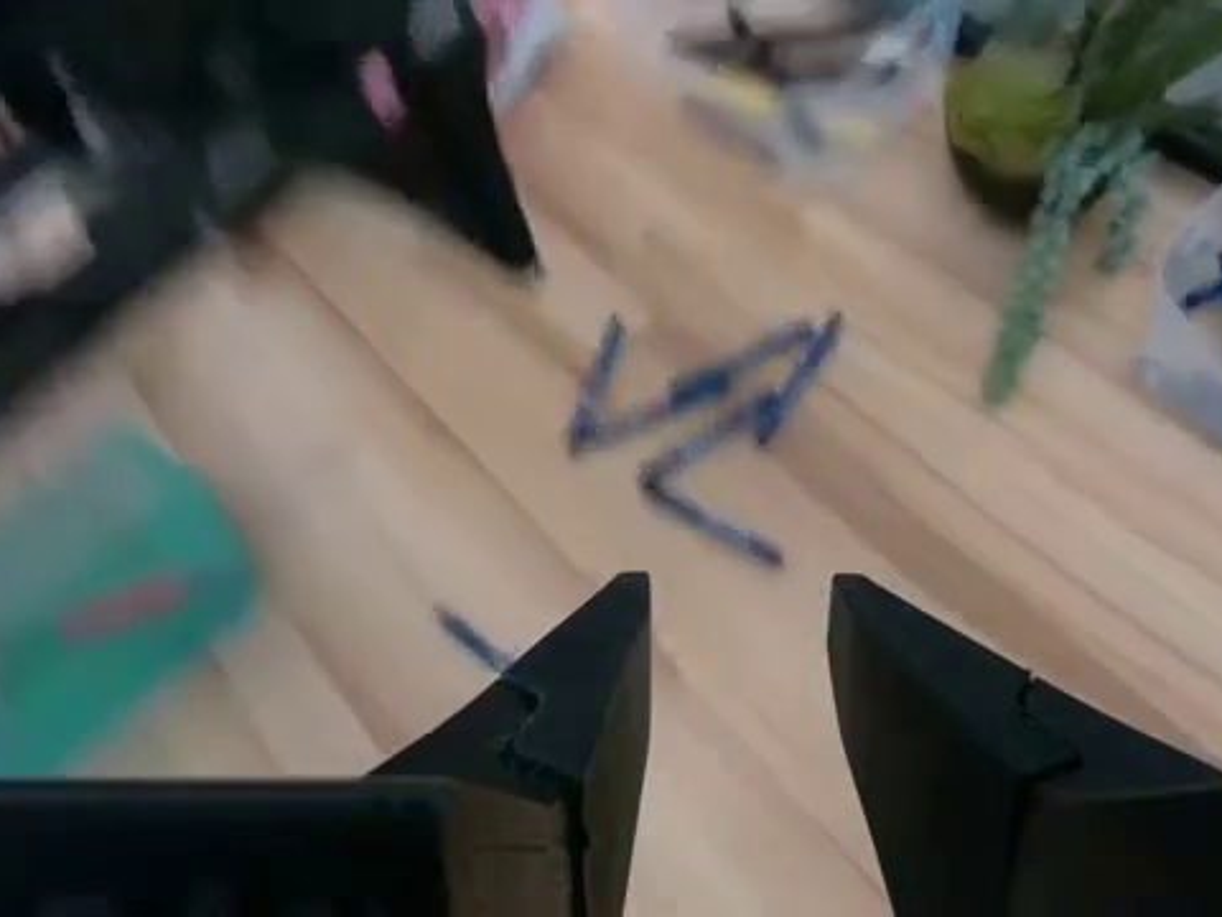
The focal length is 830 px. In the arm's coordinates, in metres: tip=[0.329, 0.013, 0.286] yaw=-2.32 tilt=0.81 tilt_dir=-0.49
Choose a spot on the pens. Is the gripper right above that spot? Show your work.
Pens: pixel (701, 388)
Going straight down, the gripper lands at: (868, 762)
Error right in the picture ≈ -0.073 m
Error up in the picture ≈ 0.197 m
Picture right, in the arm's axes = (cos(yaw), sin(yaw)) = (cos(-2.32), sin(-2.32)) = (-0.681, -0.732)
Picture up, in the arm's axes = (-sin(yaw), cos(yaw)) = (0.732, -0.681)
Move = error right × picture right + error up × picture up = -0.073 × (-0.681, -0.732) + 0.197 × (0.732, -0.681) = (0.194, -0.081) m
Target = tip + move = (0.329, 0.013) + (0.194, -0.081) = (0.523, -0.068) m
Distance to move = √(0.194² + (-0.081)²) = 0.210 m
Lined up (within 0.02 m)? 0.210 ≥ 0.02, so no
